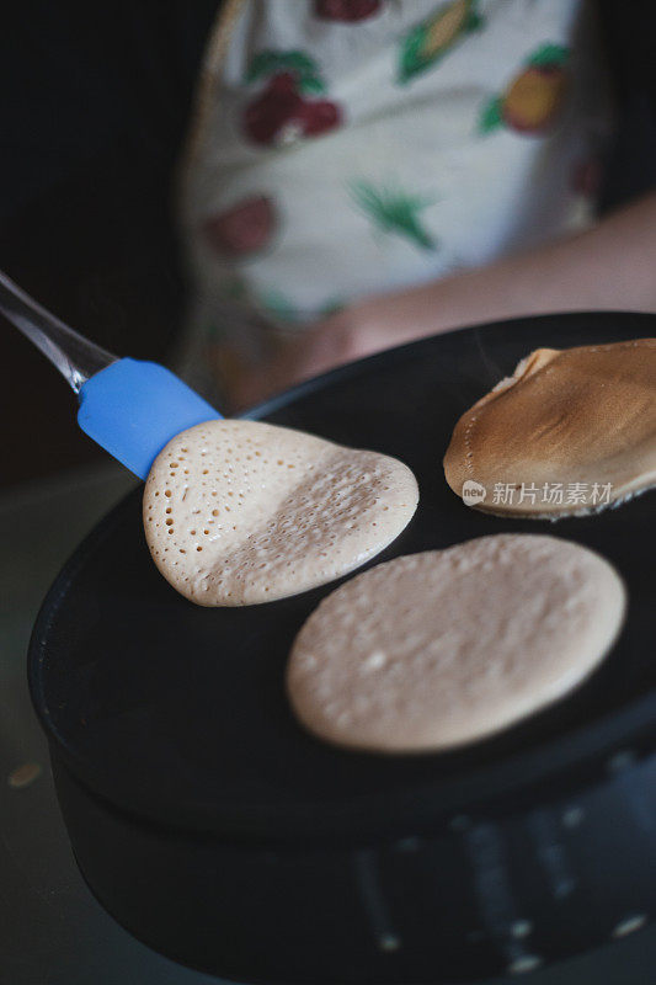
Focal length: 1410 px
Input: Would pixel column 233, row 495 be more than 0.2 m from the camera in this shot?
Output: Yes.
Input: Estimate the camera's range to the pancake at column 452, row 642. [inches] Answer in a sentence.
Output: In this image, the depth of the pancake at column 452, row 642 is roughly 16.6 in.
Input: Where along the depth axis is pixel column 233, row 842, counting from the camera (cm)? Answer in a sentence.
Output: The range from the camera to pixel column 233, row 842 is 39.8 cm.
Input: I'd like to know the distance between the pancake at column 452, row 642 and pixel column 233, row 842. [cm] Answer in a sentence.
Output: The Euclidean distance from the pancake at column 452, row 642 to pixel column 233, row 842 measures 8.7 cm.
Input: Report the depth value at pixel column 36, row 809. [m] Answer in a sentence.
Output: The estimated depth of pixel column 36, row 809 from the camera is 0.488 m.
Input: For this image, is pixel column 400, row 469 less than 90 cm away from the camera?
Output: Yes.
